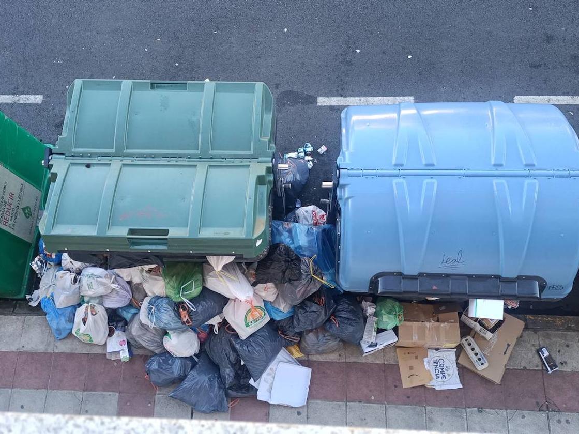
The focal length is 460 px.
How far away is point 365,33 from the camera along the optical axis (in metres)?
5.50

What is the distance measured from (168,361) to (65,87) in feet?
11.4

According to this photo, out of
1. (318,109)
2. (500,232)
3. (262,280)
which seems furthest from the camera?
(318,109)

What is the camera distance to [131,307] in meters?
4.47

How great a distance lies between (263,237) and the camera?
338cm

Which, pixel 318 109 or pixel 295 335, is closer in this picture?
pixel 295 335

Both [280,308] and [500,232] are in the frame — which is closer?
[500,232]

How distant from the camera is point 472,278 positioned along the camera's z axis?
11.2 ft

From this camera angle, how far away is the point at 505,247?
3.28 m

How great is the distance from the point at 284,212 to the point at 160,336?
5.52 ft

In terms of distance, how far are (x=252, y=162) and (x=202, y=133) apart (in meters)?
0.45

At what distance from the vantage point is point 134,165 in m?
3.48

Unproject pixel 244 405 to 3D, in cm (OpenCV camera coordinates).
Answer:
(-43, 183, 445)

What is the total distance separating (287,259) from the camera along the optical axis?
12.6 feet

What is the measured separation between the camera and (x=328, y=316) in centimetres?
421

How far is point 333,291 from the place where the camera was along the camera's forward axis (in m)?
4.30

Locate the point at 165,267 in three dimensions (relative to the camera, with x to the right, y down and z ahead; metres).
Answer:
(-1.04, 0.42, 3.83)

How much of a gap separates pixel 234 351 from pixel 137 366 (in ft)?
3.45

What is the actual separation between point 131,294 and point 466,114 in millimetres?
3365

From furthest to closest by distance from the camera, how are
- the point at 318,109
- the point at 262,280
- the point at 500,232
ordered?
the point at 318,109, the point at 262,280, the point at 500,232

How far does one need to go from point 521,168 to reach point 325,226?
1609mm

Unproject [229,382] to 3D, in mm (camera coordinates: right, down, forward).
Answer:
(-558, 1544, 4290)

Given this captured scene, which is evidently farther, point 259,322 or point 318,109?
point 318,109
